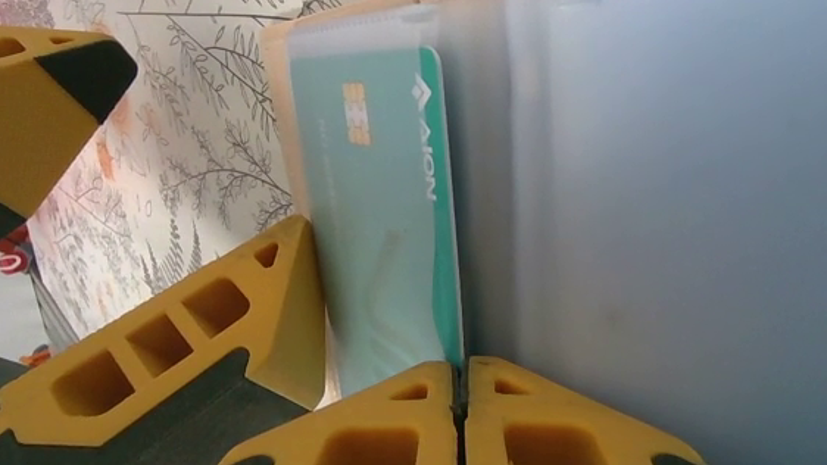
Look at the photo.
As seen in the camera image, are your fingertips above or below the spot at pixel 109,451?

above

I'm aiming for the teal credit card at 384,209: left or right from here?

left

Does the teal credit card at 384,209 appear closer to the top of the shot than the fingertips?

yes

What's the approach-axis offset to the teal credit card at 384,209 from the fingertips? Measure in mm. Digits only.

24

